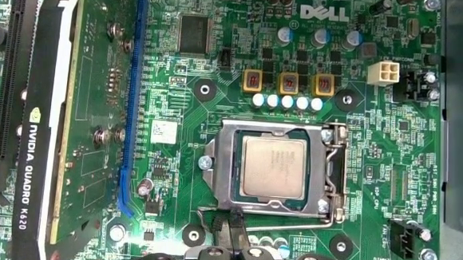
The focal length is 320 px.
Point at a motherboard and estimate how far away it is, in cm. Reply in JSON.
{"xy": [192, 87], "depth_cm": 16.8}
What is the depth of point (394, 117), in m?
0.165
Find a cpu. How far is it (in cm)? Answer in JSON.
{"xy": [273, 167], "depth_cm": 15.8}
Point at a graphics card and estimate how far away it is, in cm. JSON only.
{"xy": [41, 143], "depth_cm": 9.5}
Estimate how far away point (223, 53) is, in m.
0.162
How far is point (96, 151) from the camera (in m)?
0.118
